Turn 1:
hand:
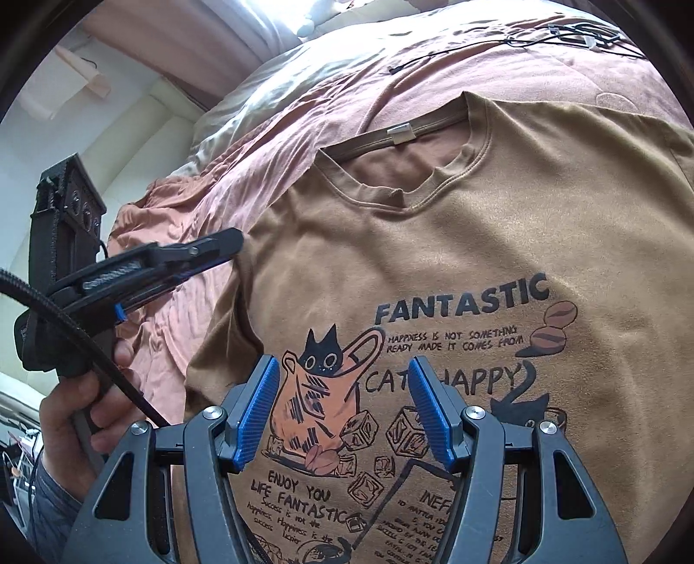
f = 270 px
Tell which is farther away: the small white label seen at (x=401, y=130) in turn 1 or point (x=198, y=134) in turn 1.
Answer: point (x=198, y=134) in turn 1
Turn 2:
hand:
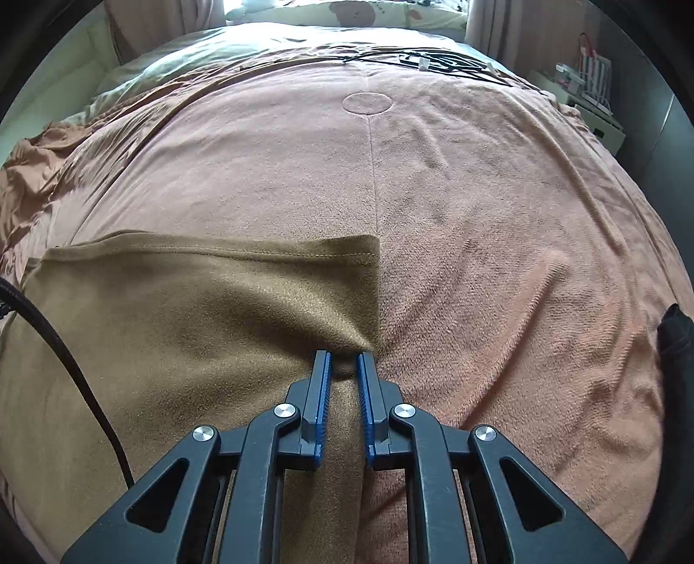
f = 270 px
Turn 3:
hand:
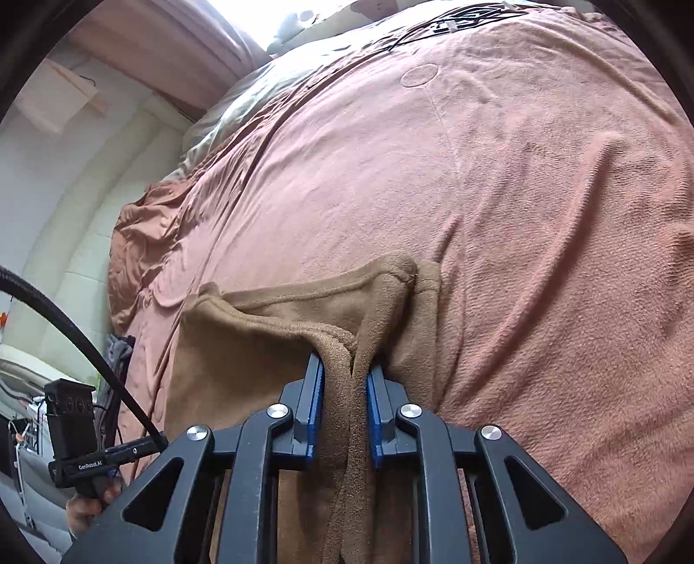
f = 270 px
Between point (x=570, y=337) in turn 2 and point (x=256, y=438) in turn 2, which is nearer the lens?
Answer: point (x=256, y=438) in turn 2
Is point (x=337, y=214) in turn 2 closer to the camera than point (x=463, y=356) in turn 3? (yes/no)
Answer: no
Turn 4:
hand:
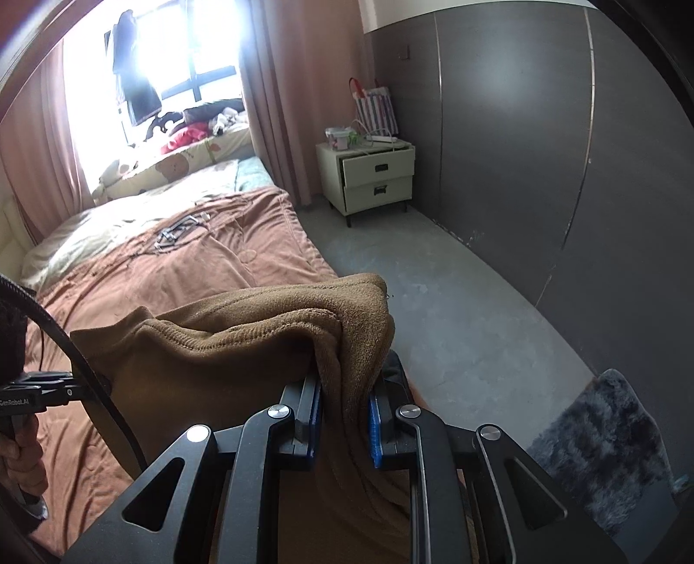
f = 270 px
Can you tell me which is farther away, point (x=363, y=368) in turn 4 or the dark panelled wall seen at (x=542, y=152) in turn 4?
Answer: the dark panelled wall seen at (x=542, y=152) in turn 4
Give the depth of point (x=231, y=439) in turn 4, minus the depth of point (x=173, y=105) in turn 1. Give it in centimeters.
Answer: -99.9 cm
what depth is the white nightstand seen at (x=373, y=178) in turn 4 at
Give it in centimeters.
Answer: approx. 153.1 cm
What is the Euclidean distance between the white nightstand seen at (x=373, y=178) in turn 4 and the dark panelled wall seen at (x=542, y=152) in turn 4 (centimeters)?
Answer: approx. 97.3 cm
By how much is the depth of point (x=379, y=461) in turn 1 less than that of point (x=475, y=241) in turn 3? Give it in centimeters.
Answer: 2.5 cm
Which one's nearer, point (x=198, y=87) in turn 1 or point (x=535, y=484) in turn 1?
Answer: point (x=535, y=484) in turn 1
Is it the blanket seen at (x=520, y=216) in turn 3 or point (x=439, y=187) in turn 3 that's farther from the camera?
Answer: point (x=439, y=187) in turn 3
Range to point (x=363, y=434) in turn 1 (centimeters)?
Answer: approx. 15.4 cm
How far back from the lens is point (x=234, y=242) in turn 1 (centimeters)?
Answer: approx. 18.9 cm
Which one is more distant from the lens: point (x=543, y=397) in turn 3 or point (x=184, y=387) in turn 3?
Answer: point (x=184, y=387) in turn 3
